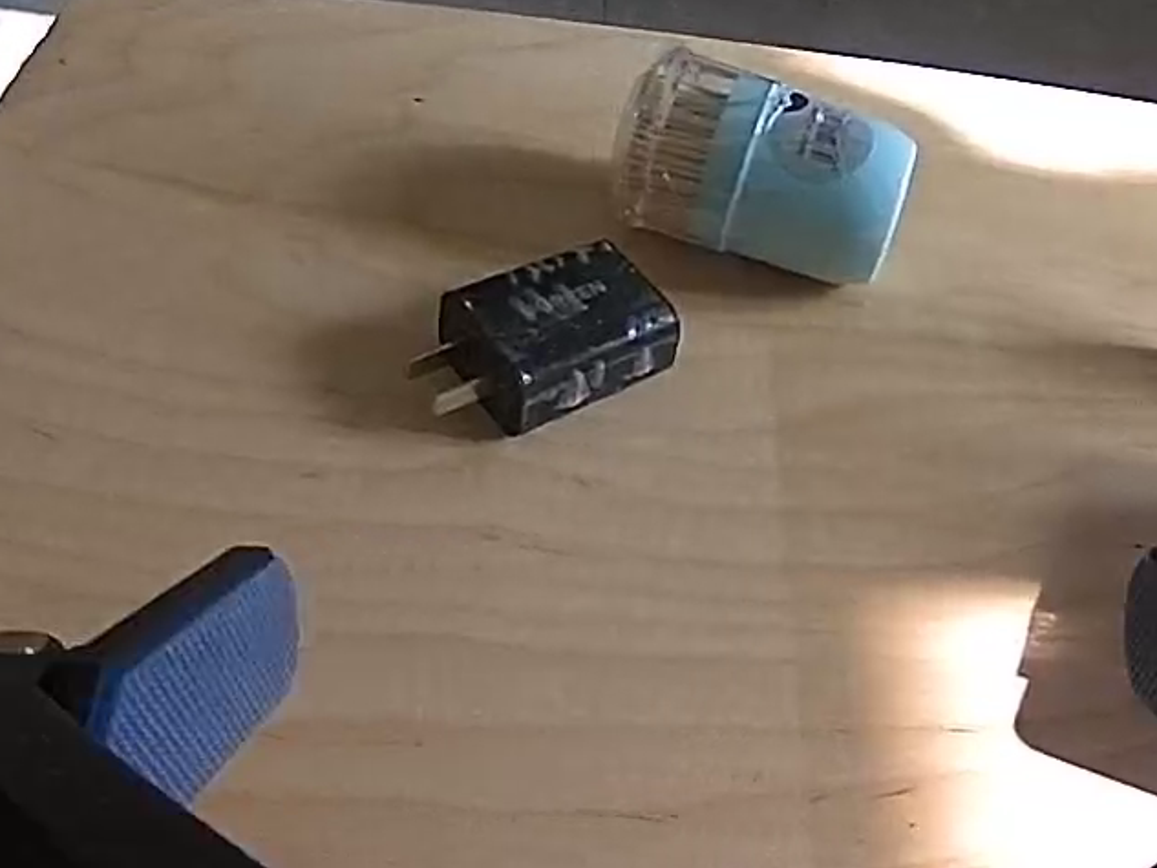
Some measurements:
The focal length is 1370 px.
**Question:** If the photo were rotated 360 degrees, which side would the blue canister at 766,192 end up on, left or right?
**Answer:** right

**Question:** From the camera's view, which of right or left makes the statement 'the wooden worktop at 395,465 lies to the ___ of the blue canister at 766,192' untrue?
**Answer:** right

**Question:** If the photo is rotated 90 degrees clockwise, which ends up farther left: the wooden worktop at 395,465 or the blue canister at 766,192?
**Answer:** the wooden worktop

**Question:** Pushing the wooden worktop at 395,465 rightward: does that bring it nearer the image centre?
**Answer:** yes

